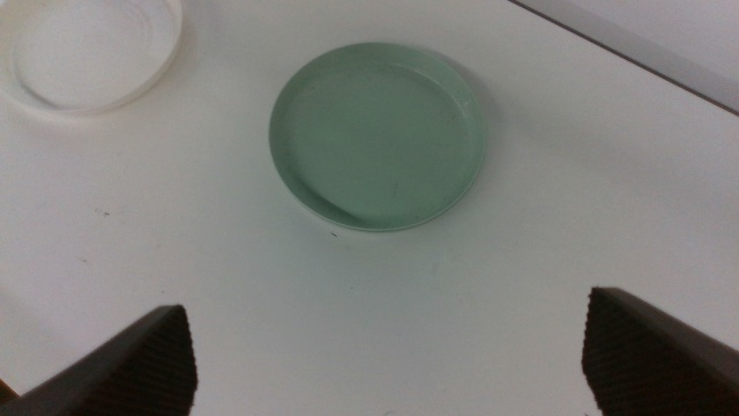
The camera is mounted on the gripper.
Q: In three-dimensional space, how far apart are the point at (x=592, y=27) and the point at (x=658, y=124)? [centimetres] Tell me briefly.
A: Close to 15.7 cm.
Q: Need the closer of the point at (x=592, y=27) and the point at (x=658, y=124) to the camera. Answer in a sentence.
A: Pretty sure it's the point at (x=658, y=124).
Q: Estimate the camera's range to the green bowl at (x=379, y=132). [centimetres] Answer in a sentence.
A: That's 46.7 cm.
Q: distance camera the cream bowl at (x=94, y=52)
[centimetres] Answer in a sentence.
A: It's 49.8 cm away.
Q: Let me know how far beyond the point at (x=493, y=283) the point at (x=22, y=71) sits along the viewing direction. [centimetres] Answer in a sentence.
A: The point at (x=22, y=71) is 7.0 cm farther back.
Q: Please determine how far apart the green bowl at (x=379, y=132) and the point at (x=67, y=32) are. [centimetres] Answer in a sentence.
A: My estimate is 31.9 cm.
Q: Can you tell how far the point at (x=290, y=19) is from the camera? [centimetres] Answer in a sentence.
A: That's 50.8 cm.
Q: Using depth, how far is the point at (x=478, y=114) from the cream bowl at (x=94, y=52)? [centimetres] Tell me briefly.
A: About 36.5 cm.
